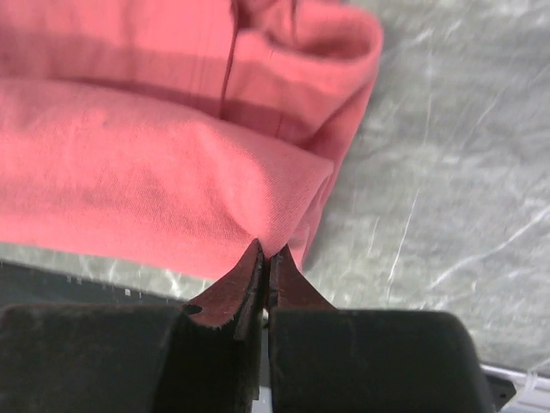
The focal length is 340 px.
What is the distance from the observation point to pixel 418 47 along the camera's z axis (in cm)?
19.0

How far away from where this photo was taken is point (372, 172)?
0.235m

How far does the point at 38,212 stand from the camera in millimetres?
168

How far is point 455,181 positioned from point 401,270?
0.087m

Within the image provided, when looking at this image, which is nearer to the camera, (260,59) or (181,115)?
(181,115)

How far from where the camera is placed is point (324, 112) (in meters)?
0.189

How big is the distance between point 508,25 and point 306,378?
22.1cm

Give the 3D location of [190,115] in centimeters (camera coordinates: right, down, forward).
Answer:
(-4.2, -4.1, 15.4)

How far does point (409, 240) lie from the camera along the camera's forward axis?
26.1cm

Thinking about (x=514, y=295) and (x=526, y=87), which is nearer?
(x=526, y=87)

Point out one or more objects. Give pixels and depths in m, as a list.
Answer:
- cloth (155, 155): 0.154 m

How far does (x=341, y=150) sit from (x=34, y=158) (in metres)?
0.163

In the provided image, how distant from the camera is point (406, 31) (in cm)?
18.7

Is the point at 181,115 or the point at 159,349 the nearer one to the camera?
the point at 159,349

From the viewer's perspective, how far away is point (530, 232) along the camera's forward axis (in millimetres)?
242

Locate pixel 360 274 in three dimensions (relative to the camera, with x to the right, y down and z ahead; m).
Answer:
(0.067, 0.059, 0.286)

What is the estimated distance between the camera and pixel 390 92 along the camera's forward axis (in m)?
0.205

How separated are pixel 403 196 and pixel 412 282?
0.280ft
